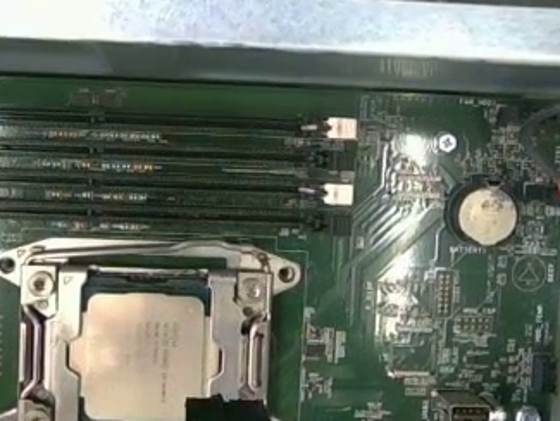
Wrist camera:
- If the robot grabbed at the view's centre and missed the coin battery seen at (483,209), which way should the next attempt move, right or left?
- Right.
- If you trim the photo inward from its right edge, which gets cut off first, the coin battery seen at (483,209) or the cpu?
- The coin battery.
